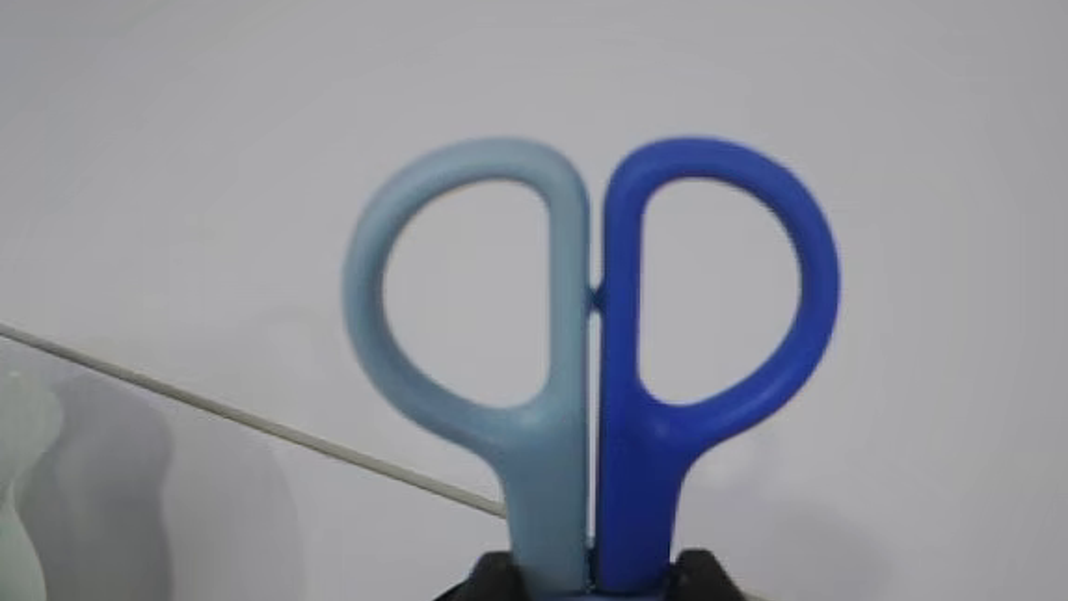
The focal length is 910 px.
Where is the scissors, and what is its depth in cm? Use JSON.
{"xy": [652, 440], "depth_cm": 10.4}
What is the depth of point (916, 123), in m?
0.436
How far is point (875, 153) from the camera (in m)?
0.421
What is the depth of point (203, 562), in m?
0.293
